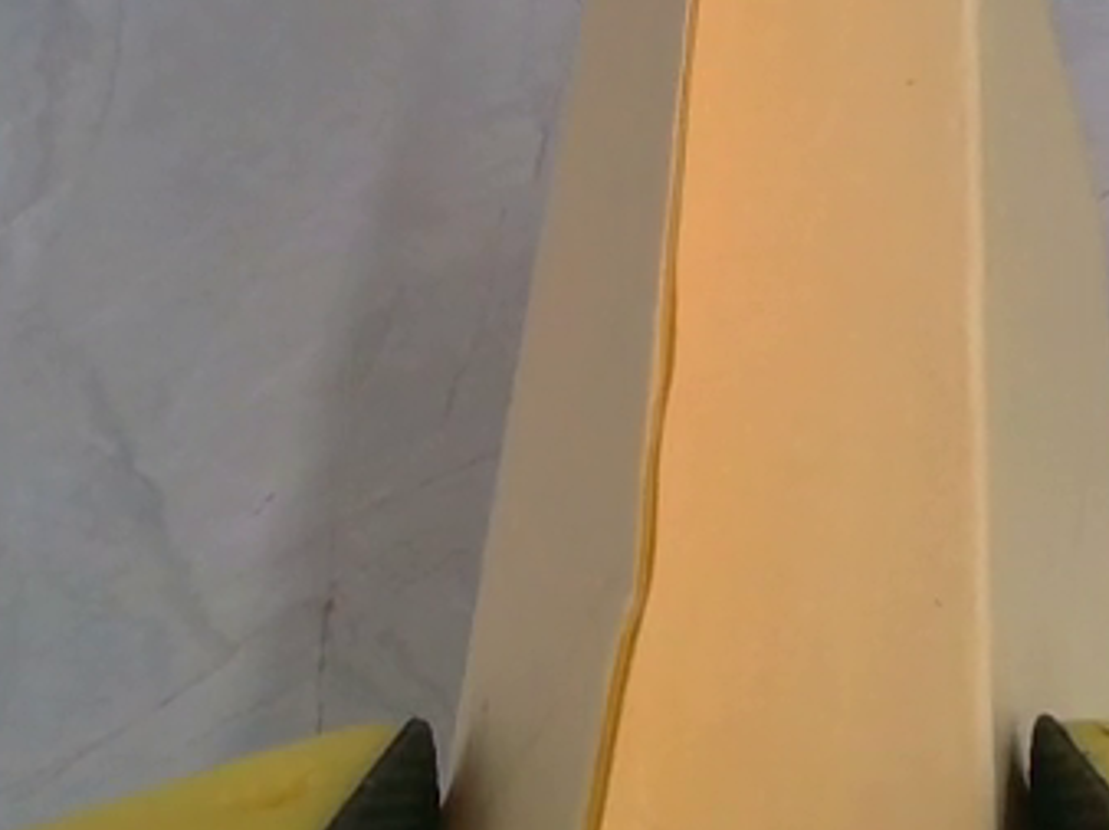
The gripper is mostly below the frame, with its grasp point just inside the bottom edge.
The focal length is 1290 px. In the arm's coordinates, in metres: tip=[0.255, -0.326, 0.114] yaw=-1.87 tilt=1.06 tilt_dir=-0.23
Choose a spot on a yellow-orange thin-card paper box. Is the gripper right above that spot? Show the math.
Yellow-orange thin-card paper box: at (808, 526)
Where the gripper would land: (730, 796)
Gap right in the image ≈ 0.007 m
Gap up in the image ≈ 0.015 m
Image right, in the arm's axes = (cos(yaw), sin(yaw)) = (cos(-1.87), sin(-1.87)) = (-0.295, -0.956)
Image up, in the arm's axes = (-sin(yaw), cos(yaw)) = (0.956, -0.295)
Move = gap right × image right + gap up × image up = 0.007 × (-0.295, -0.956) + 0.015 × (0.956, -0.295) = (0.012, -0.011) m
Target = tip + move = (0.255, -0.326) + (0.012, -0.011) = (0.267, -0.337) m
Length of the move = √(0.012² + (-0.011)²) = 0.016 m
Lined up (within 0.02 m)? 0.016 < 0.02, so yes
